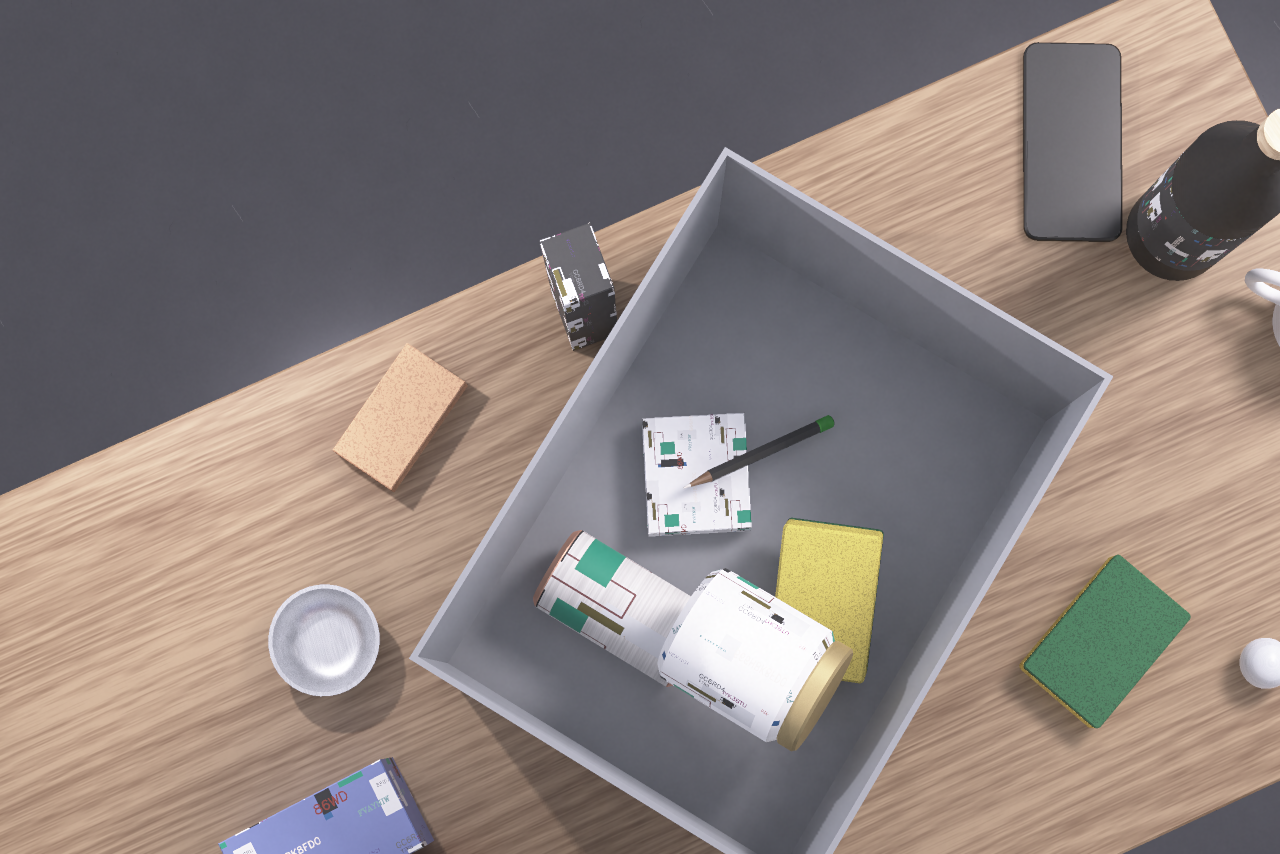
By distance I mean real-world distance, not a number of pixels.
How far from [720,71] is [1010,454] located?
95.3 cm

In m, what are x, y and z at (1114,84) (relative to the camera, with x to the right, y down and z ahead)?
(0.366, -0.264, 1.704)

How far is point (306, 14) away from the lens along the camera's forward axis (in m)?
2.516

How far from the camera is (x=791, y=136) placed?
2.496 m

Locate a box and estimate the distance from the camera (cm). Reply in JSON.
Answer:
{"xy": [343, 819], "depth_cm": 156.6}

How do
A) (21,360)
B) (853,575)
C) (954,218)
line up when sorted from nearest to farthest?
(853,575)
(954,218)
(21,360)

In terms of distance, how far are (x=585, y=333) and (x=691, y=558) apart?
189 mm

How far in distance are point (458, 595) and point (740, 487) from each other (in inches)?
10.78

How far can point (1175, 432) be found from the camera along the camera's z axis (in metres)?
1.678

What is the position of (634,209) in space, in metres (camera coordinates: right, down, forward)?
(-0.006, -0.245, 2.486)

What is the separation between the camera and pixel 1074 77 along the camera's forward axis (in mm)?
1705

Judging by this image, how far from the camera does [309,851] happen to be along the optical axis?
5.128 ft

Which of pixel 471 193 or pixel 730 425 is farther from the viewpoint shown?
pixel 471 193

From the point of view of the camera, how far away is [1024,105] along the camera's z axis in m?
1.704

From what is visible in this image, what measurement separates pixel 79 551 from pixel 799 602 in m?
0.545

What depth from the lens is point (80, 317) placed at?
2.473 meters

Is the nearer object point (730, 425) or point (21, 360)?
point (730, 425)

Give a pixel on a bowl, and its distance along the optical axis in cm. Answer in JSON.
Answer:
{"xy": [323, 640], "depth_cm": 165.7}

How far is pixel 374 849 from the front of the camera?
1.563 m
